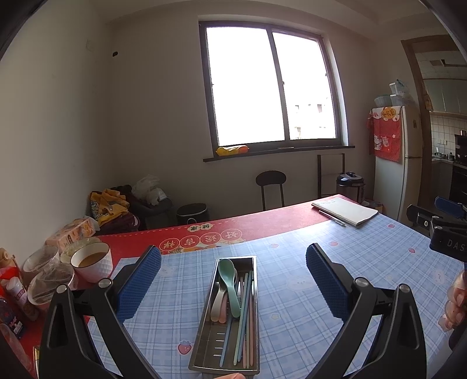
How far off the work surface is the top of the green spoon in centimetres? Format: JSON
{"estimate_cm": 4.5}
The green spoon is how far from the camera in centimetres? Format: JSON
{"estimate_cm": 37.8}
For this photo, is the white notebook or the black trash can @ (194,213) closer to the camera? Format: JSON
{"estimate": "white notebook"}
